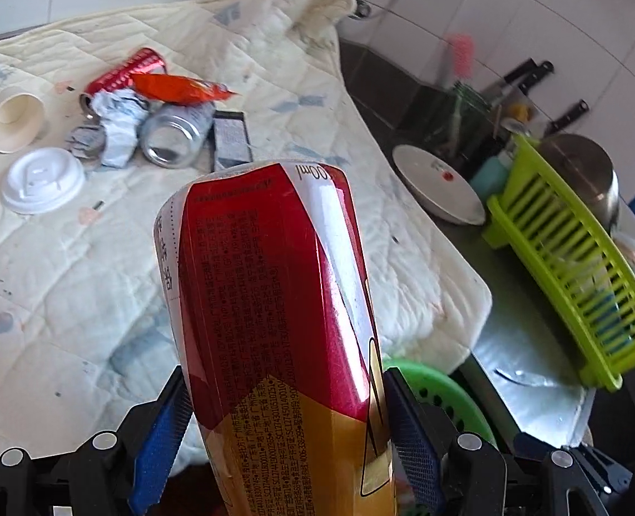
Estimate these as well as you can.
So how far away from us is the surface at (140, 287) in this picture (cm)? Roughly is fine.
Maybe 24 centimetres.
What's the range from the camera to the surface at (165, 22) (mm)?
Looks like 380 millimetres.
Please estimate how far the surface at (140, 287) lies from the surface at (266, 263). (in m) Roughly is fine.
About 0.20 metres apart.
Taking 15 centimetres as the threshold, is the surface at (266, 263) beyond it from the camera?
No.
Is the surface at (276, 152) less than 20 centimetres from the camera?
No.
